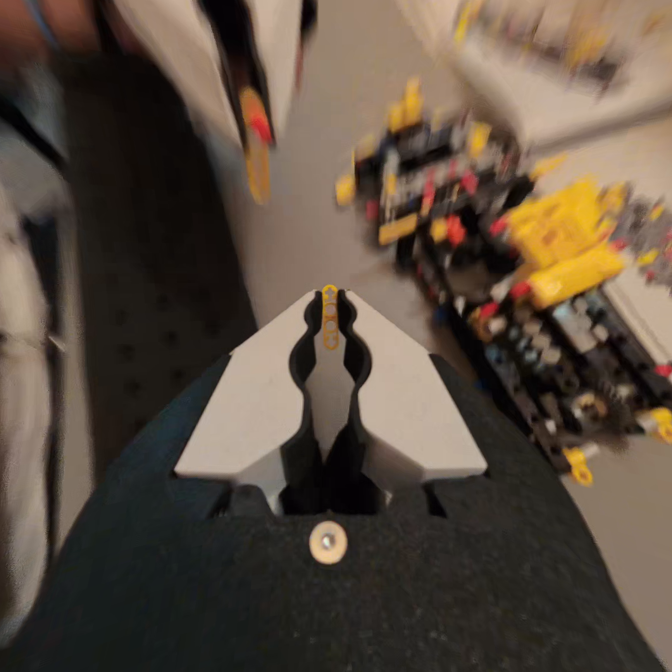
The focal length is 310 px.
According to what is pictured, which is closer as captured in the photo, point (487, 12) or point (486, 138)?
point (486, 138)

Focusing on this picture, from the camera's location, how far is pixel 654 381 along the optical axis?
6.38 inches

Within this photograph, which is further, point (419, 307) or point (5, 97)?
point (5, 97)

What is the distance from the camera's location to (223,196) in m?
0.24

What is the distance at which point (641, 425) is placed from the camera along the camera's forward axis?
0.16 m

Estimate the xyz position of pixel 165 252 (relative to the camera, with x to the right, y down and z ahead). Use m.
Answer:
(-0.112, -0.055, 0.201)

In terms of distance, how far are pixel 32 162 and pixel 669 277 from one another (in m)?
1.79

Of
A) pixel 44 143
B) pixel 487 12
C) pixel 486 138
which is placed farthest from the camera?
pixel 44 143

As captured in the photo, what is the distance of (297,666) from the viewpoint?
0.04m

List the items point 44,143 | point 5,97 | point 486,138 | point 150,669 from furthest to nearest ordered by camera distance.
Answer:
point 44,143 > point 5,97 > point 486,138 > point 150,669

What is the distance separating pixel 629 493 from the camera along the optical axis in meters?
0.17

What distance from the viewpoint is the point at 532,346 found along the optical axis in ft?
0.58

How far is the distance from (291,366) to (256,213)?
0.600ft

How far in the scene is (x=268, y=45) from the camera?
0.10 m

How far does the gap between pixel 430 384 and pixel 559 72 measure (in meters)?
0.30

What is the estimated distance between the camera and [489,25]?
26.8 centimetres

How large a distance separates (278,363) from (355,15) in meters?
0.37

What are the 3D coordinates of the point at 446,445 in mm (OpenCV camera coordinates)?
(24, 24, 70)

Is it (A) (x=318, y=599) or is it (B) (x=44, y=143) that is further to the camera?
(B) (x=44, y=143)

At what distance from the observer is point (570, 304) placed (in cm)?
16.3

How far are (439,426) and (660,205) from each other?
267 mm

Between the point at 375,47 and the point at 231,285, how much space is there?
0.26m

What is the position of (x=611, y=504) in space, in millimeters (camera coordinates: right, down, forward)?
(145, 89, 169)
